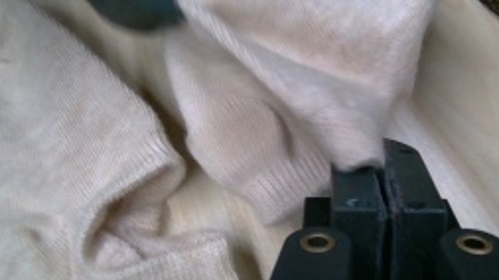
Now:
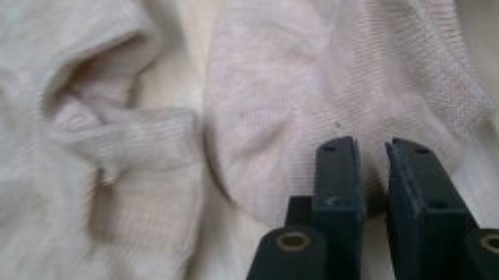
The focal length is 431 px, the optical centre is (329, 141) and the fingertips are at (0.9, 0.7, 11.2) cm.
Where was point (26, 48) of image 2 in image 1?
[62, 191]
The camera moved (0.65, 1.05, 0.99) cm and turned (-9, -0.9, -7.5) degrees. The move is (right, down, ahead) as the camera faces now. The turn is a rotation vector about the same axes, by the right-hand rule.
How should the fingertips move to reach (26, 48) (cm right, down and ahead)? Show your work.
In image 1: (62, 191)
Lens distortion: small
With the camera's turn undone = (62, 191) rotated by (9, 0.9, 7.5) degrees = (71, 89)
Parallax in x = 71 − 26 = 45 px
Pixels from centre = 71 − 329 = -258 px
Depth = (focal length × move right − pixels from centre × move ahead) / parallax = (431 × 0.65 − (-258) × 0.99) / 45 = (280.15 − (-255.42)) / 45 = 535.57 / 45 = 11.9 cm
Right of the camera = (x − centre x) × depth / focal length = (26 − 329) × 11.9 / 431 = -8.4 cm
Down from the camera = (y − centre y) × depth / focal length = (48 − 141) × 11.9 / 431 = -2.6 cm
Offset = (right, down, depth) − fingertips = (-8.4, -2.6, 11.9) − (0.9, 0.7, 11.2) = (-9.3, -3.3, 0.7) cm
Between the fingers? no
